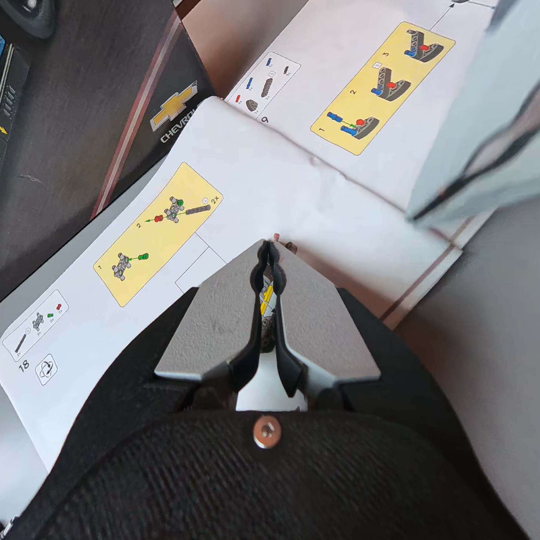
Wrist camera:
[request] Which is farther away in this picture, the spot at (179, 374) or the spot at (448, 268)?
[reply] The spot at (448, 268).
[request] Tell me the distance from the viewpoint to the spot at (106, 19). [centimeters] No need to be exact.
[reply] Approx. 12 cm.
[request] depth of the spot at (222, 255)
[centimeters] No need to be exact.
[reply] Approx. 15 cm.
